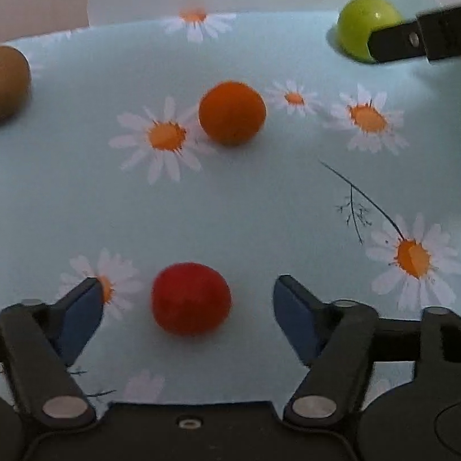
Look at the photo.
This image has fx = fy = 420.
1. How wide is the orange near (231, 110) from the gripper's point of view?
0.037 m
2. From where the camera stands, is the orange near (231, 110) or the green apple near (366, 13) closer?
The orange
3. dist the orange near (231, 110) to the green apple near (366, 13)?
0.150 m
